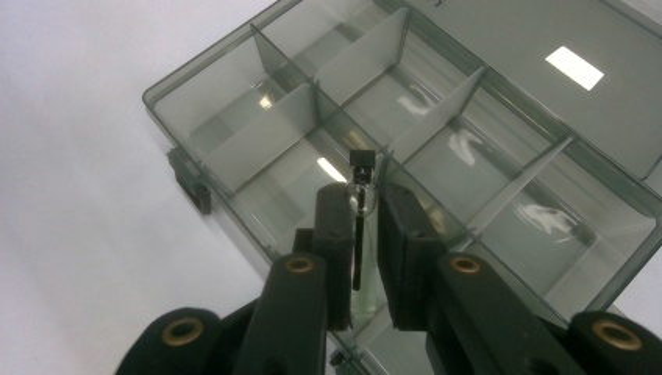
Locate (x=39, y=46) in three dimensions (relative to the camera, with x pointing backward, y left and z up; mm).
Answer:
(-221, 191, 93)

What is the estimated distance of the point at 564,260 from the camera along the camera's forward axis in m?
0.166

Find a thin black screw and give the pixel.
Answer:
(358, 235)

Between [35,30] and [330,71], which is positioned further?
[35,30]

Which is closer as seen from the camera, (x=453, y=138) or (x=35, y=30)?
(x=453, y=138)

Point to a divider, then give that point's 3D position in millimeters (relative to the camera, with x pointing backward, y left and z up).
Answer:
[436,117], at (-162, -51, 33)

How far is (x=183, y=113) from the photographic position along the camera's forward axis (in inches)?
6.94

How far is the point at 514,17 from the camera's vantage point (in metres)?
0.212

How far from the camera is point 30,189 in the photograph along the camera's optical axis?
18.8cm

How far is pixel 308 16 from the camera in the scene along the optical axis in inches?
7.47

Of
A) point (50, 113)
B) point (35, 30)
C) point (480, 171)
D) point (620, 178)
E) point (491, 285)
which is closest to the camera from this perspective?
point (491, 285)

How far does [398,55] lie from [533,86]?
8.1cm

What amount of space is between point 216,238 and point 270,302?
12.7 centimetres

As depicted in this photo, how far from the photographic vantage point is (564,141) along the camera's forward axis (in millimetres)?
139

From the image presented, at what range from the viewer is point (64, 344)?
0.527ft

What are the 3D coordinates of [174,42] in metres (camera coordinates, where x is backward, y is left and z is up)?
(-0.219, 0.101, 0.094)

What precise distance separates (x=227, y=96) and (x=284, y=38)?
1.81 inches

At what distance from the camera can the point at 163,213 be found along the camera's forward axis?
7.10 inches

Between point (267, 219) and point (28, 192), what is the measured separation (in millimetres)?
136
